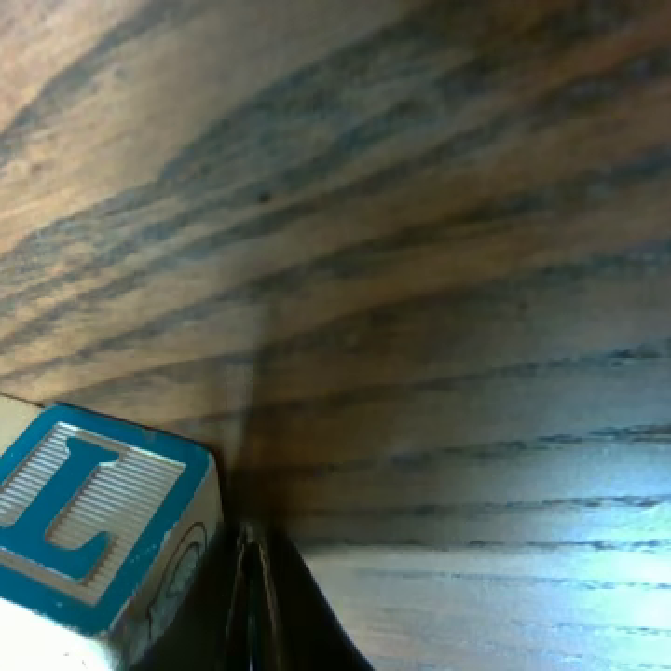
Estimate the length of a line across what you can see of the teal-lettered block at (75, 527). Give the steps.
Actual size ≈ 2.8 cm
Endpoints: (29, 611), (132, 425)
Apparent size = √((132 − 29)² + (611 − 425)²) = 213 px
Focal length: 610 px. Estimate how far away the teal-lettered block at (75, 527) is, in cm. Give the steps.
Depth = focal length × actual size / apparent size = 610 × 2.8 / 213 = 8.0 cm
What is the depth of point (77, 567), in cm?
7.5
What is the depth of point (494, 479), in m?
0.069
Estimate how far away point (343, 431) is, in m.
0.074
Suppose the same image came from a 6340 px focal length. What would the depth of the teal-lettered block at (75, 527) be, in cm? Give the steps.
Depth = focal length × actual size / apparent size = 6340 × 2.8 / 213 = 83.3 cm
